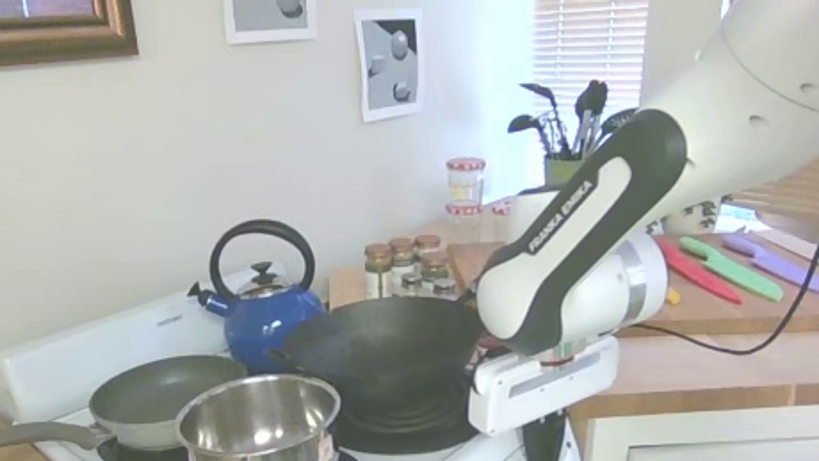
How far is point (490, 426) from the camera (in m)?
0.741
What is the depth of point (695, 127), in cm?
46.0
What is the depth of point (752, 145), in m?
0.449
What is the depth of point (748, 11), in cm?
42.7
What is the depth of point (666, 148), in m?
0.466
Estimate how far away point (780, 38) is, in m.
0.409
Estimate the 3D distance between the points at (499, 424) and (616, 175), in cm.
32.8
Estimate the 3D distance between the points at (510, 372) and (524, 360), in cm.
2.5
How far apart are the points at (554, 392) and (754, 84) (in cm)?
41.1
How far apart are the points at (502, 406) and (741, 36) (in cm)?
41.6
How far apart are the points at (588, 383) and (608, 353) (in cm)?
4.1
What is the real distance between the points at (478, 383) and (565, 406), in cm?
13.6
